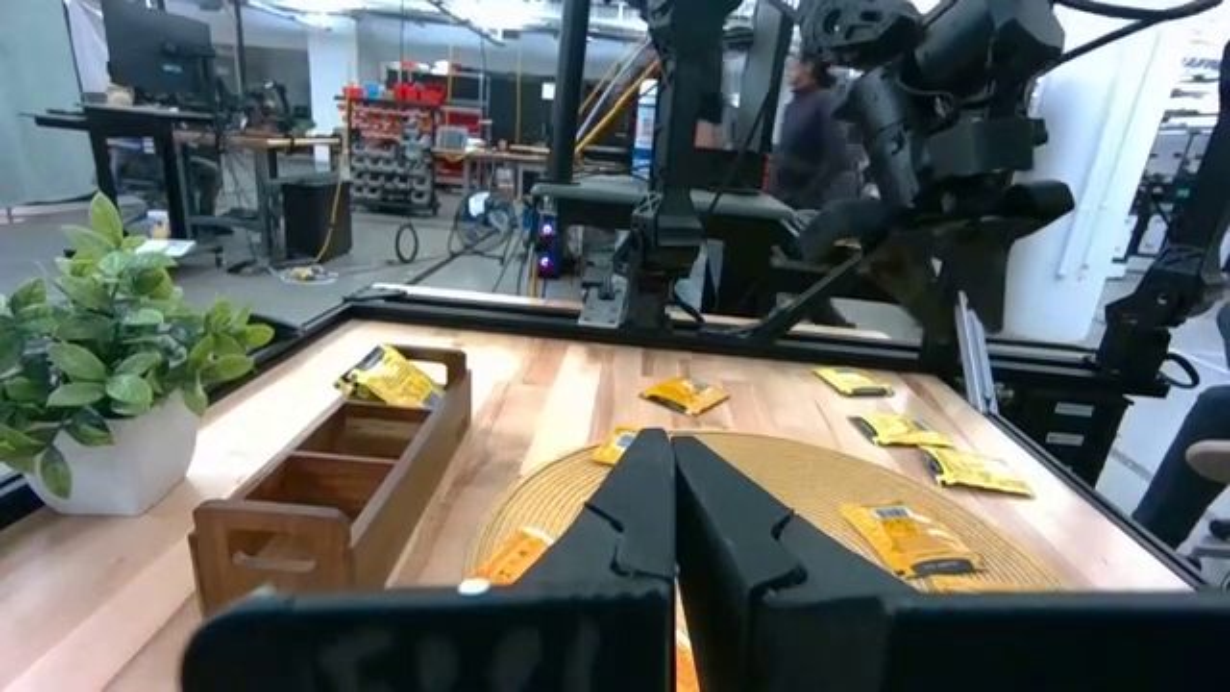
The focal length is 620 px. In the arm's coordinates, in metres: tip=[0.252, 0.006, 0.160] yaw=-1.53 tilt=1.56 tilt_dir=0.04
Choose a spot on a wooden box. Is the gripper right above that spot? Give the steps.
Wooden box: at (310, 531)
Where the gripper would land: below the image
Error right in the image ≈ -0.150 m
Error up in the image ≈ 0.155 m
Image right, in the arm's axes = (cos(yaw), sin(yaw)) = (cos(-1.53), sin(-1.53)) = (0.041, -0.999)
Image up, in the arm's axes = (-sin(yaw), cos(yaw)) = (0.999, 0.041)
Move = error right × image right + error up × image up = -0.150 × (0.041, -0.999) + 0.155 × (0.999, 0.041) = (0.149, 0.156) m
Target = tip + move = (0.252, 0.006) + (0.149, 0.156) = (0.401, 0.162) m
Length of the move = √(0.149² + 0.156²) = 0.216 m
Lined up (within 0.02 m)? 0.216 ≥ 0.02, so no
